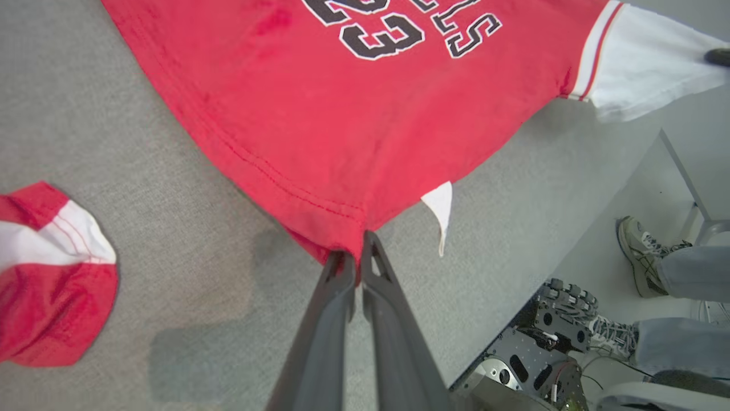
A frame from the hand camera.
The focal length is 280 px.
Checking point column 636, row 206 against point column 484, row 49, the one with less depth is point column 484, row 49.
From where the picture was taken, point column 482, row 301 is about twenty-six centimetres away.
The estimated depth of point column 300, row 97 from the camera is twenty centimetres.
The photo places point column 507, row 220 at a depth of twenty-eight centimetres.
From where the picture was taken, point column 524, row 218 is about twenty-nine centimetres away.
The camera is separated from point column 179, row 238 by seventeen centimetres.
